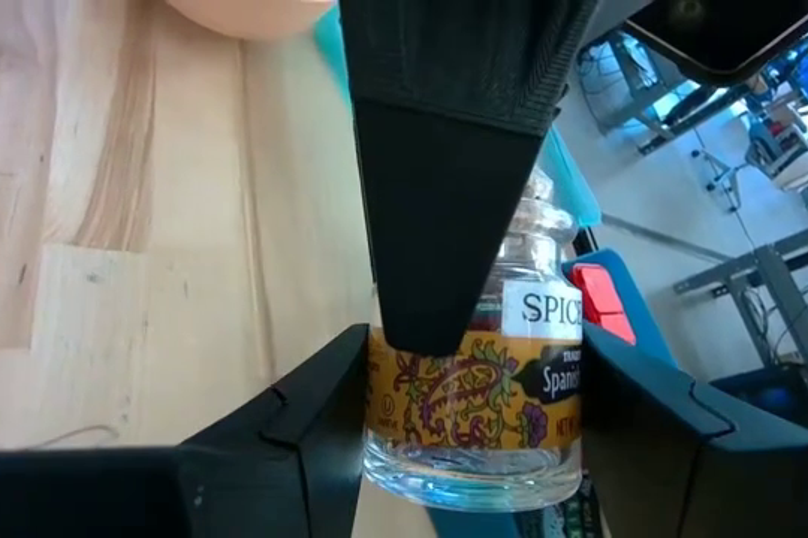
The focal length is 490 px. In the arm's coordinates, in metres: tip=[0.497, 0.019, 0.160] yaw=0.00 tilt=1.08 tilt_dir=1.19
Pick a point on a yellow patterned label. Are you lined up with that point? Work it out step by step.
Yellow patterned label: pixel (448, 392)
Spot straight below the gripper: (479, 349)
Offset right in the picture ≈ -0.020 m
Offset up in the picture ≈ -0.019 m
Picture right, in the arm's axes = (cos(yaw), sin(yaw)) = (cos(0.00), sin(0.00)) = (1.000, 0.000)
Picture up, in the arm's axes = (-sin(yaw), cos(yaw)) = (0.000, 1.000)
Move = offset right × picture right + offset up × picture up = -0.020 × (1.000, 0.000) + (-0.019) × (0.000, 1.000) = (-0.020, -0.019) m
New position = tip + move = (0.497, 0.019) + (-0.020, -0.019) = (0.477, 0.000) m
Length of the move = √((-0.020)² + (-0.019)²) = 0.028 m
Lined up (within 0.02 m)? 0.028 ≥ 0.02, so no
